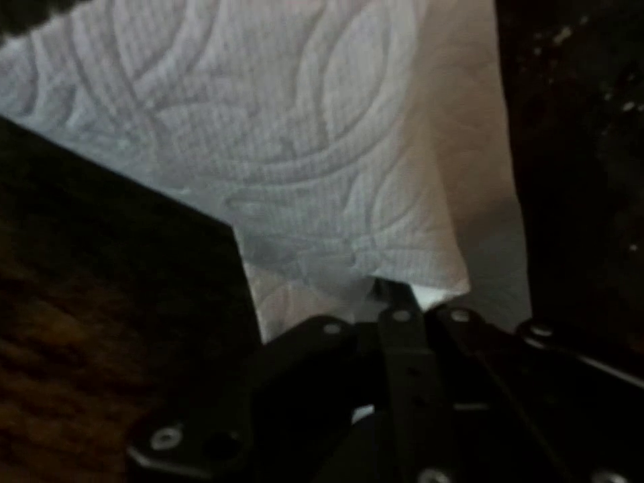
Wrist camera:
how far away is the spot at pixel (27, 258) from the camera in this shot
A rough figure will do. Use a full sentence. The range from the camera to the spot at pixel (27, 258) is 0.15 m.
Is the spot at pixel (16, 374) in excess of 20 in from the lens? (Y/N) N.
